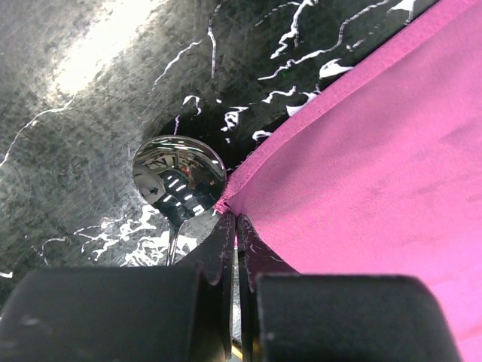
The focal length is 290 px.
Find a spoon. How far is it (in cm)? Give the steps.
Position in the image: (178, 171)
Endpoints: (152, 205), (226, 177)
Size in pixels = √((226 - 152)² + (205 - 177)²) = 79 px
Actual size ≈ 3.4 cm
Depth = focal length × actual size / size in pixels = 290 × 3.4 / 79 = 12.5 cm
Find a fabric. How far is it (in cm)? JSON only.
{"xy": [365, 185], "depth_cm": 15.3}
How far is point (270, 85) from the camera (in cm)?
11.8
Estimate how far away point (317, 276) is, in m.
0.04
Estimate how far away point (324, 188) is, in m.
0.15
